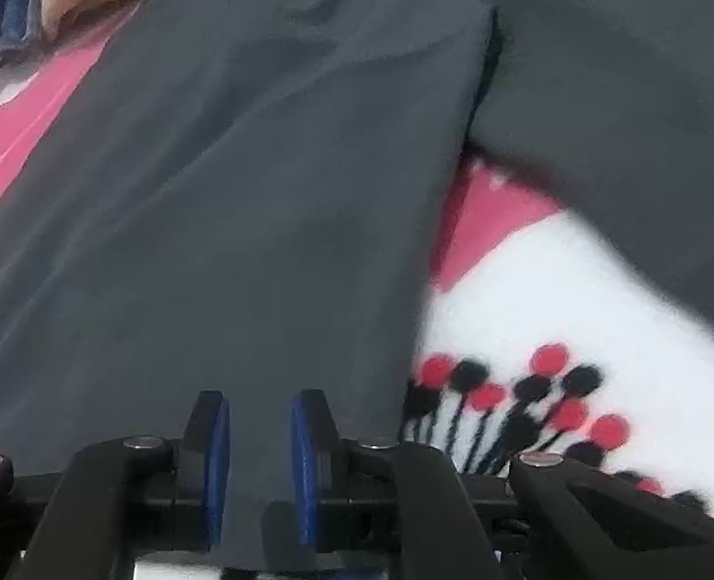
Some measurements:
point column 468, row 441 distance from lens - 19.1 centimeters
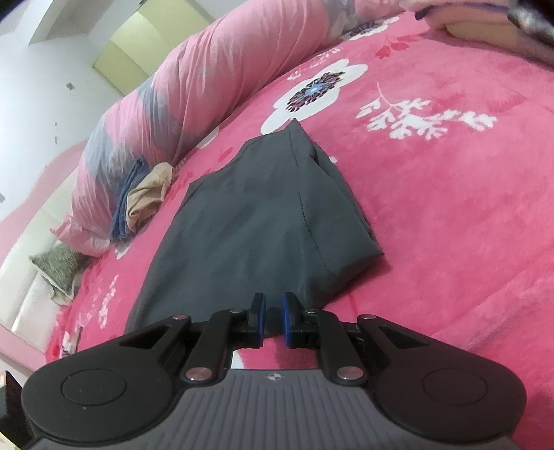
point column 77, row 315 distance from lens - 62.5 centimeters
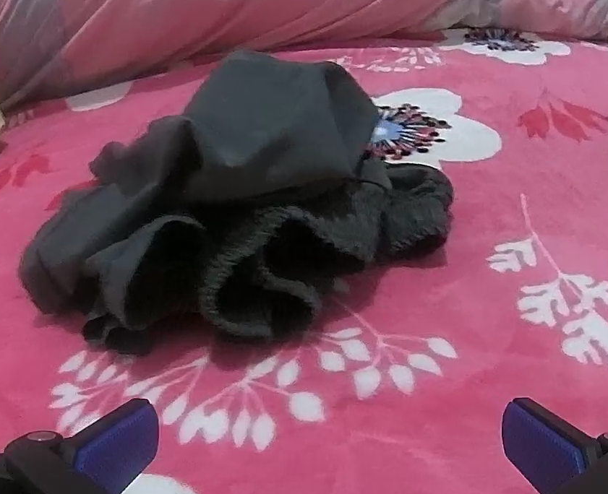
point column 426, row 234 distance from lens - 31.5 centimeters
